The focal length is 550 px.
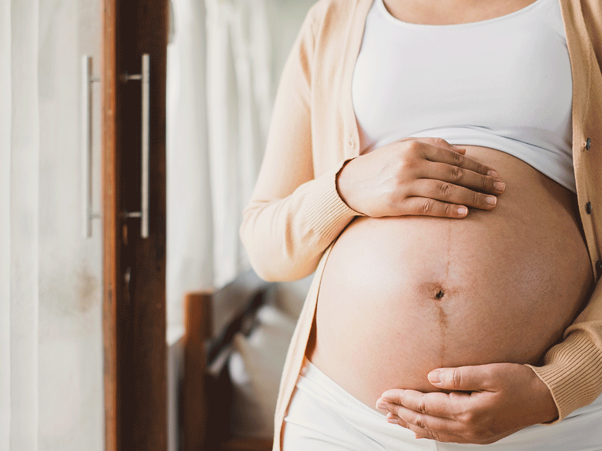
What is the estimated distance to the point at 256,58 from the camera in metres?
3.48

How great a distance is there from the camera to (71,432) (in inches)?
44.0

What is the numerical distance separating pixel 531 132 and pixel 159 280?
2.87 feet

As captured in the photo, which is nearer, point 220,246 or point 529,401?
point 529,401

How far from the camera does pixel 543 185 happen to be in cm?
74

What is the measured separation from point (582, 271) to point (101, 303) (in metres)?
0.92

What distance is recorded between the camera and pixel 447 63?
0.76 metres

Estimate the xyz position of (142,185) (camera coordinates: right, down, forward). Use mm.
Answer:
(-349, -89, 1231)

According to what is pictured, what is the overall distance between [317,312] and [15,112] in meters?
0.61

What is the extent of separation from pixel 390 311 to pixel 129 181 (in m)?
0.74

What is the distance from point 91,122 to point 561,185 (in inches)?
34.6

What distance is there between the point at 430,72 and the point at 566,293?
0.35 metres

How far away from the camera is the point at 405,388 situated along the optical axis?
2.23 ft

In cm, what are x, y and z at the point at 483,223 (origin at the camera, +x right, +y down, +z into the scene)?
(23, 0, 69)

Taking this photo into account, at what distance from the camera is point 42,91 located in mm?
1026

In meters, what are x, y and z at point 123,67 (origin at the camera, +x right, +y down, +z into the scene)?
(-0.37, -0.33, 1.18)

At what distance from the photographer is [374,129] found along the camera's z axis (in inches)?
31.2

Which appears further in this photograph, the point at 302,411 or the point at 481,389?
the point at 302,411

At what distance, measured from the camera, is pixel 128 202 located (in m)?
1.22

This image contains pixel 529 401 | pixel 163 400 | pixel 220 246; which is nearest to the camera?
pixel 529 401

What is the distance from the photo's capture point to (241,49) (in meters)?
3.04

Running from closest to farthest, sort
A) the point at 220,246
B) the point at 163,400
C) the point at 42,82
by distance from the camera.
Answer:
the point at 42,82 < the point at 163,400 < the point at 220,246
